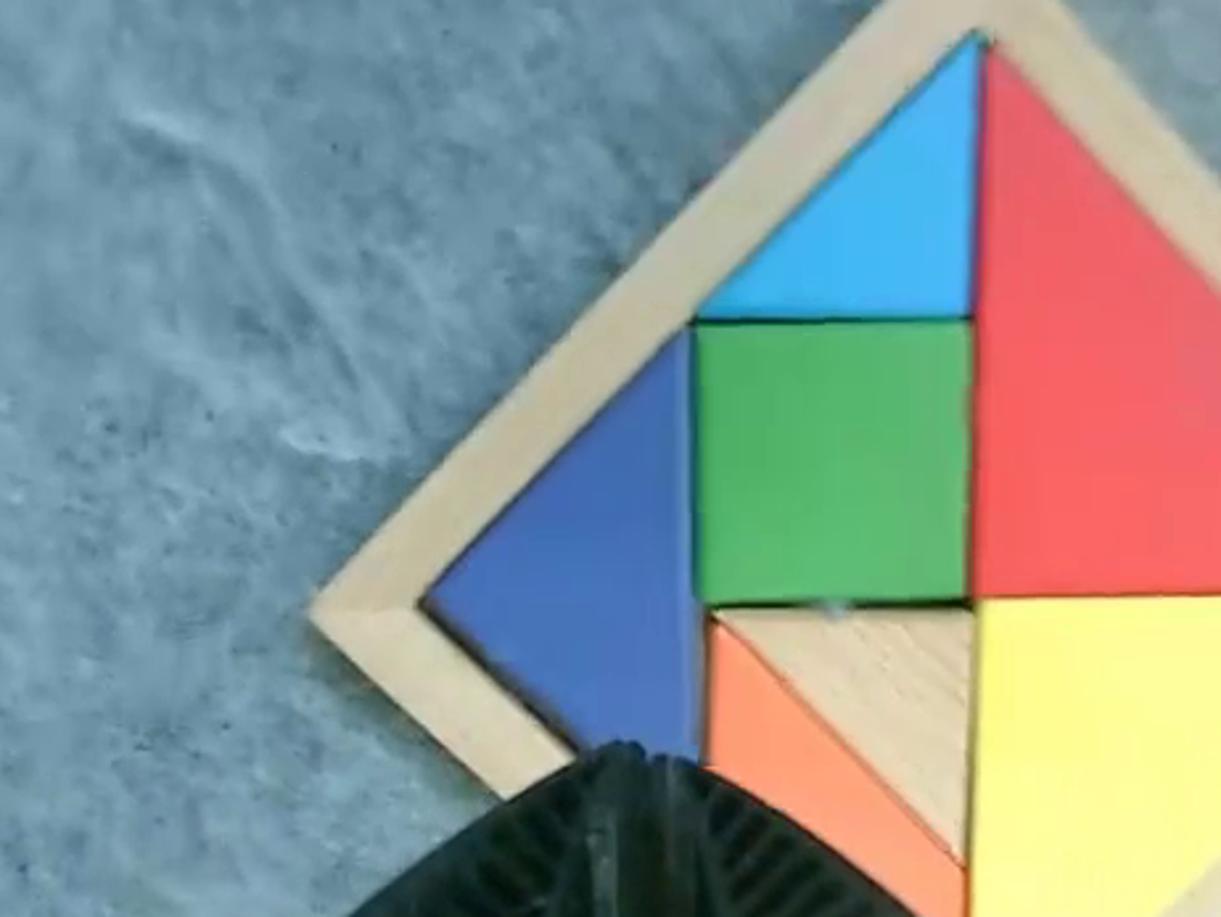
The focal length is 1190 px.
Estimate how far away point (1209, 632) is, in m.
0.157
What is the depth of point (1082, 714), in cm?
15.7
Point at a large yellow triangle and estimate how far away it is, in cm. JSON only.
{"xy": [1174, 765], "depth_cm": 15.9}
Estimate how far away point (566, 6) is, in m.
0.152
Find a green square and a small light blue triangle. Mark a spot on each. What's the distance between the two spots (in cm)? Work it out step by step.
Green square: pixel (833, 461), depth ≈ 15.2 cm
Small light blue triangle: pixel (886, 210), depth ≈ 14.8 cm
Difference across the image ≈ 3.2 cm
Depth difference = 15.2 - 14.8 = 0.4 cm
Distance = √(difference across the image² + depth difference²) = √(3.2² + 0.4²) = 3.2 cm
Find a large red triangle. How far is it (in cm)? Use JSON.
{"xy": [1148, 397], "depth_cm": 15.3}
